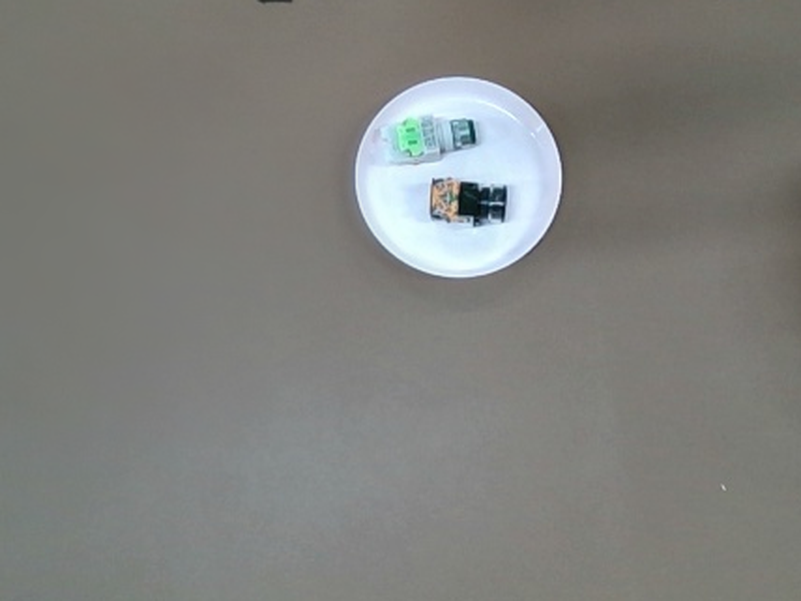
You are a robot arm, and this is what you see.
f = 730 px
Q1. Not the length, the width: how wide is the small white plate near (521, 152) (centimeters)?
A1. 18.7

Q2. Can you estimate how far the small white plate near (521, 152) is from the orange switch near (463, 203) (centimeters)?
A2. 7.4

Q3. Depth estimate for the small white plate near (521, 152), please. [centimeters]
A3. 66.3

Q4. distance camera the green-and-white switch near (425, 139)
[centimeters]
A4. 64.6

